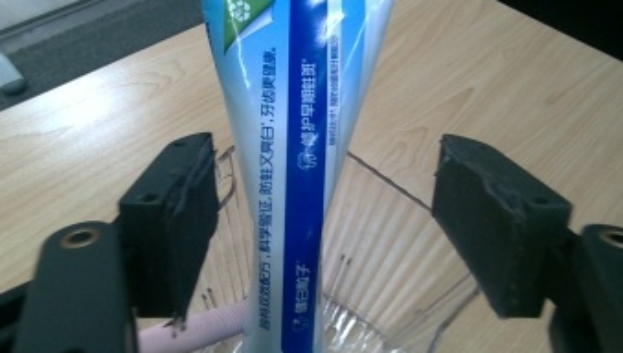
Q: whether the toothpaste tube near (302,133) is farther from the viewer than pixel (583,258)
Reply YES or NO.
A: YES
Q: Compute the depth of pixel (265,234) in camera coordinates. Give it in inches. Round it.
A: 4 in
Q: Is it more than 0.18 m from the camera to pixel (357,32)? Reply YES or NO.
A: NO
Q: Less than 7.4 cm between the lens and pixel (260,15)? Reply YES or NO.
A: NO
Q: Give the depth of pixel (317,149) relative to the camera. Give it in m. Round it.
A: 0.11 m
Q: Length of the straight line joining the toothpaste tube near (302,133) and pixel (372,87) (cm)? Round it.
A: 24 cm
